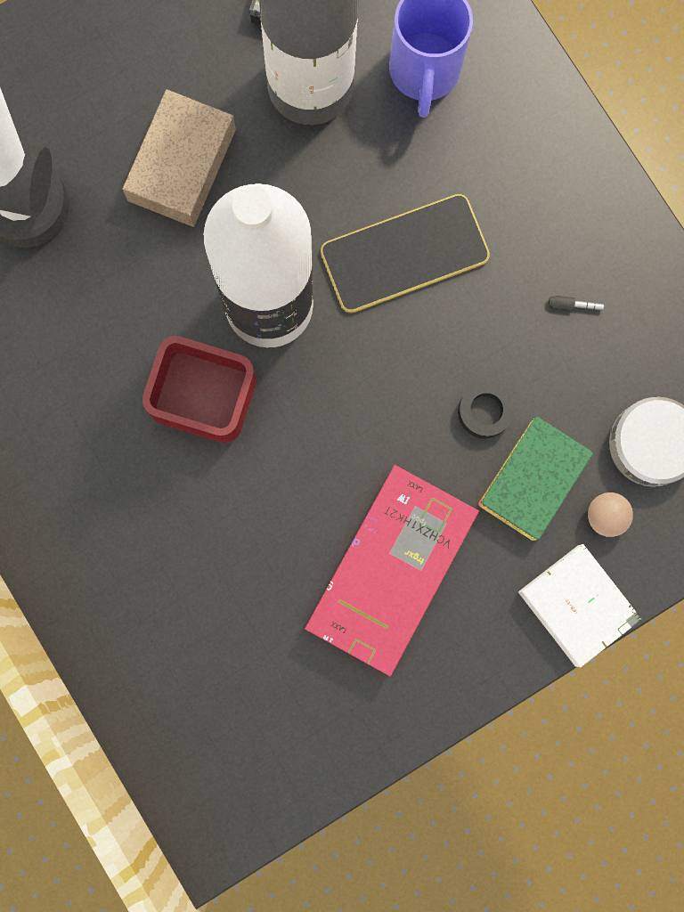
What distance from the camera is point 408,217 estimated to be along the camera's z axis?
1.274 metres

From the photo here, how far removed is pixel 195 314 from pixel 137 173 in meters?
0.148

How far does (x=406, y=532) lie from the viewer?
120.7cm

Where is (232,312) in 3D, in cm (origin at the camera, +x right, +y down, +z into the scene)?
(-10.0, -13.1, 115.9)

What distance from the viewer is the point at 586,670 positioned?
2109 millimetres

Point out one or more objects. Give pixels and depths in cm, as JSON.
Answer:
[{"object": "plug", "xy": [572, 303], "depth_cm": 126.2}]

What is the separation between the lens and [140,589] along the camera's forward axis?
1232 mm

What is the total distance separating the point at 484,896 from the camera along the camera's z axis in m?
2.061

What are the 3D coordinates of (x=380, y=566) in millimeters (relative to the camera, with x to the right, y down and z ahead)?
(37, 105, 1203)

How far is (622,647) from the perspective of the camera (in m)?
2.114

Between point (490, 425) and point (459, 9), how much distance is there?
0.403 meters

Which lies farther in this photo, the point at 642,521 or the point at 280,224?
the point at 642,521

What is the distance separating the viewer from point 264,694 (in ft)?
4.009

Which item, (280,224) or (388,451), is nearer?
(280,224)

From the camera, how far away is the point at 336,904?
205.6cm

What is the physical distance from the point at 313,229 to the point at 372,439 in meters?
0.222

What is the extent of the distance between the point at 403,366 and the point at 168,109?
0.343 meters

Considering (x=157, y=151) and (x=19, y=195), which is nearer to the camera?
(x=19, y=195)
